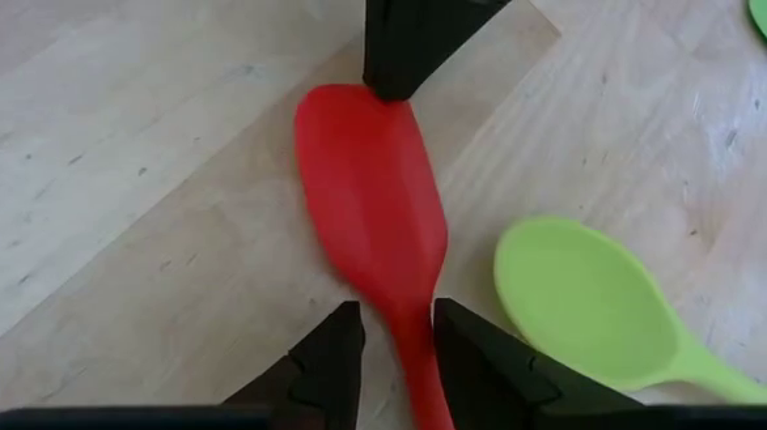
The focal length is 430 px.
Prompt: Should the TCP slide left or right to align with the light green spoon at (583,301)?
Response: right

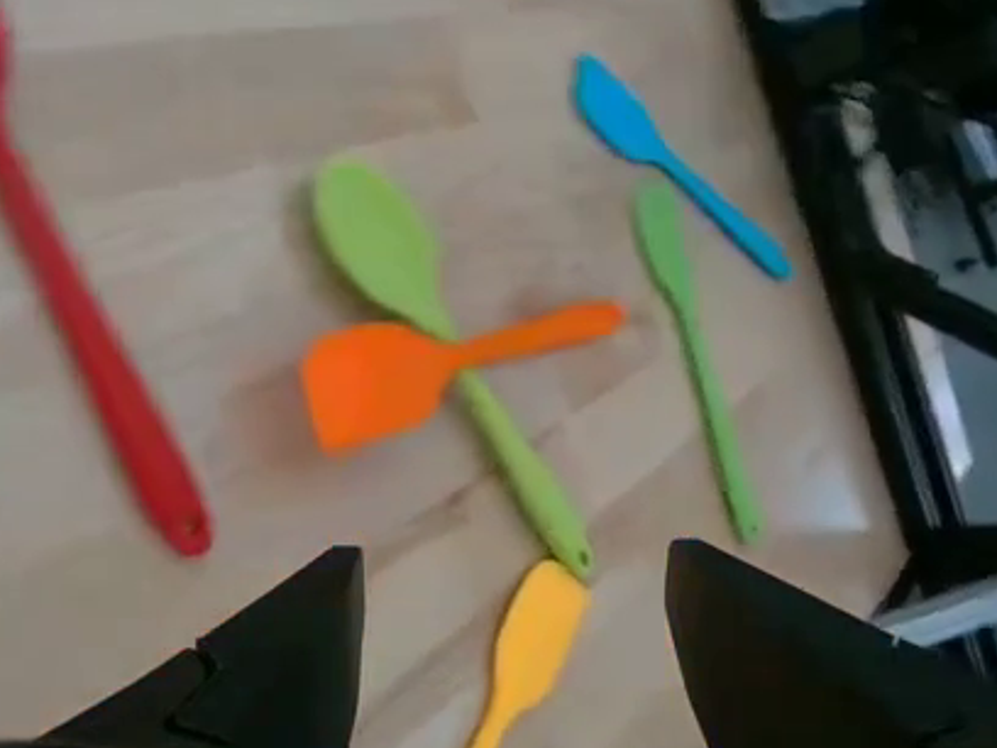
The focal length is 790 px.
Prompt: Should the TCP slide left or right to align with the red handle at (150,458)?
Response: left

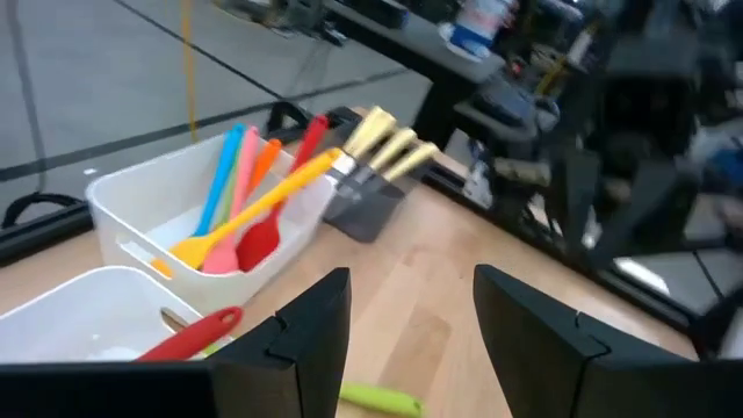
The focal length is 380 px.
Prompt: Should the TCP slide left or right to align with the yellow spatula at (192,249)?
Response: left

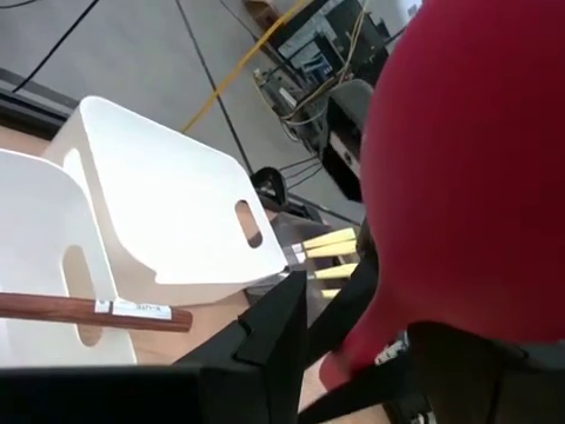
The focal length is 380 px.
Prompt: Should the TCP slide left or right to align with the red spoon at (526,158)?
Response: right

